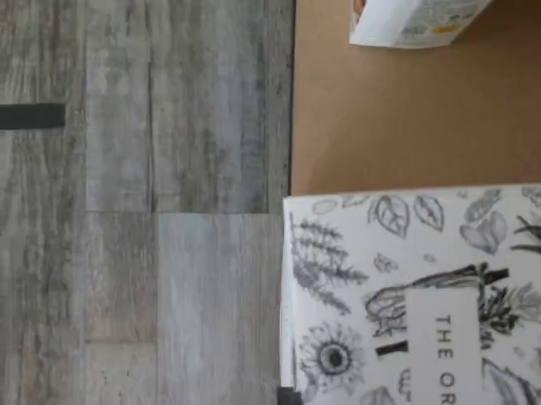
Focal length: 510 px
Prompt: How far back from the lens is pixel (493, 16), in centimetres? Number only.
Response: 29.8

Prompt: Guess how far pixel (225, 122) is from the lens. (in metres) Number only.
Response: 0.377

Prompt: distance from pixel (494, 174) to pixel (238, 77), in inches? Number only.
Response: 7.5

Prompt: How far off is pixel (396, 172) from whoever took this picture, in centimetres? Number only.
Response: 30.1

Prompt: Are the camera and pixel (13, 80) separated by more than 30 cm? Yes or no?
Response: yes

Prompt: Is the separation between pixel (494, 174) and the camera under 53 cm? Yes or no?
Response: yes

